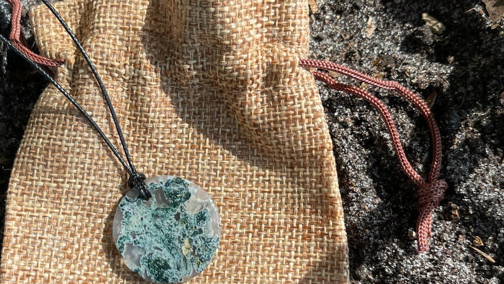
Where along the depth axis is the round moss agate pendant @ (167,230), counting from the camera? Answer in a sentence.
The depth is 25.2 centimeters.

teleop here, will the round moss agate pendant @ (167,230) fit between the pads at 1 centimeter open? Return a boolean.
False

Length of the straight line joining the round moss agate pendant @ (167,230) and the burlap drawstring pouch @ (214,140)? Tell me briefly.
Straight line: 2.9 centimeters.

